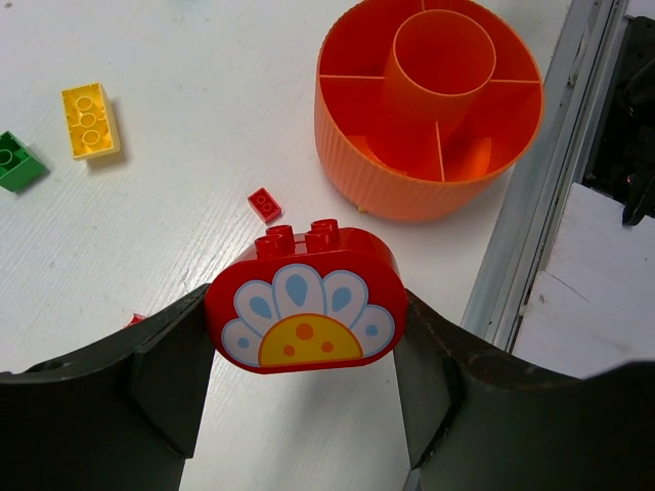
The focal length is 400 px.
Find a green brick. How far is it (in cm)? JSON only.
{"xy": [22, 168], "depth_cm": 30.3}
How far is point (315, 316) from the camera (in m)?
0.12
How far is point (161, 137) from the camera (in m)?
0.34
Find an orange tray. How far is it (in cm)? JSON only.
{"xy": [428, 107], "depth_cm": 23.6}
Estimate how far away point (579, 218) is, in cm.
33.7
